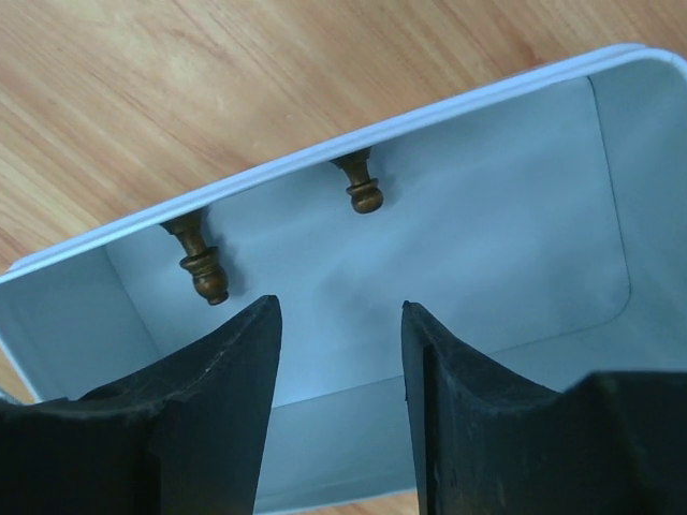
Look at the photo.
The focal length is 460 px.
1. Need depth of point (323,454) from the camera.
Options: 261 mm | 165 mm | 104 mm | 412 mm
165 mm
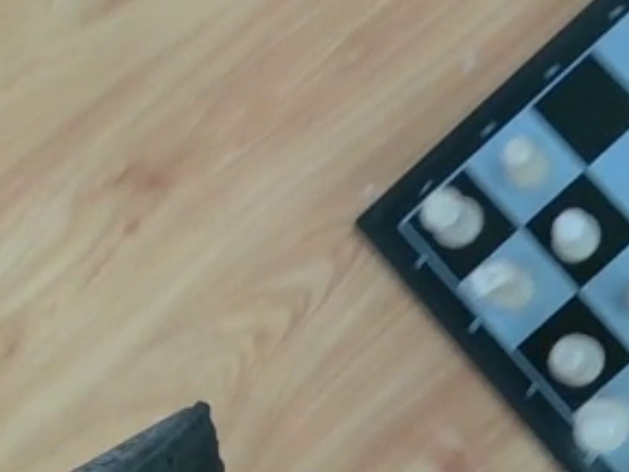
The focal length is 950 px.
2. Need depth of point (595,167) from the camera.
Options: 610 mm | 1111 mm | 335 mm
335 mm
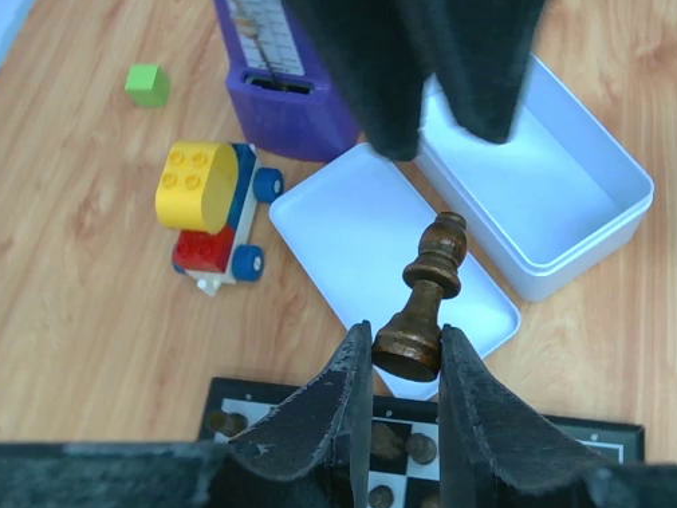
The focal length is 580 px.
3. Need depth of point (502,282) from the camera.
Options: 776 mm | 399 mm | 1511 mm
399 mm
